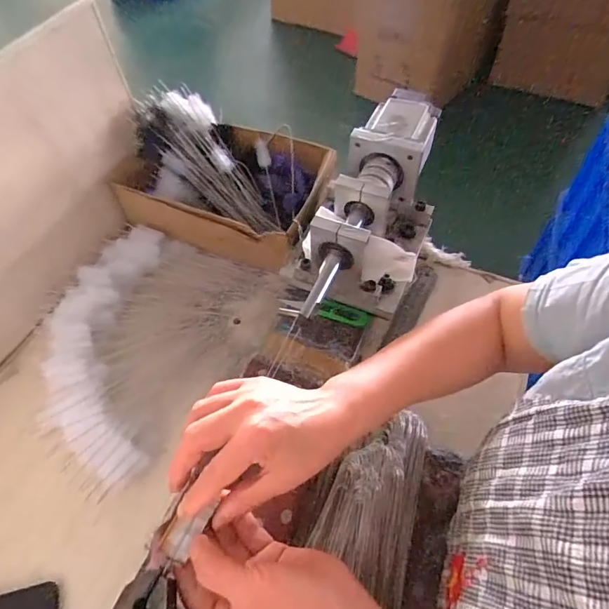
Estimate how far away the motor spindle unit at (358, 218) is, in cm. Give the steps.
Edges: (413, 92), (342, 304)
Actual span ≈ 26.1 cm
Apparent span = √((413 - 342)² + (304 - 92)²) = 224 px
Focal length ≈ 430 px
Distance = focal length · actual span / apparent span = 430 · 26.1 / 224 = 50.1 cm
